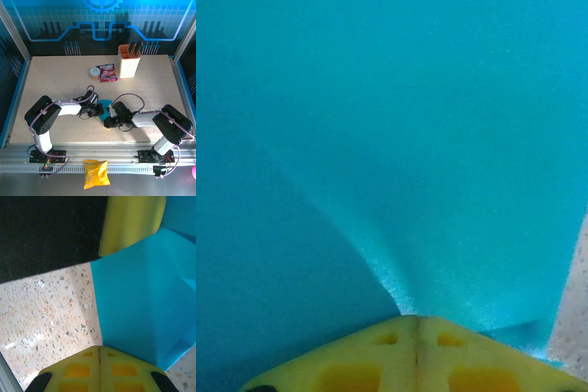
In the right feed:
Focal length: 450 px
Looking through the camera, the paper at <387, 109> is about 3 inches away.
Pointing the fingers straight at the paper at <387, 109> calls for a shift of 0 inches to the left and 2 inches up.
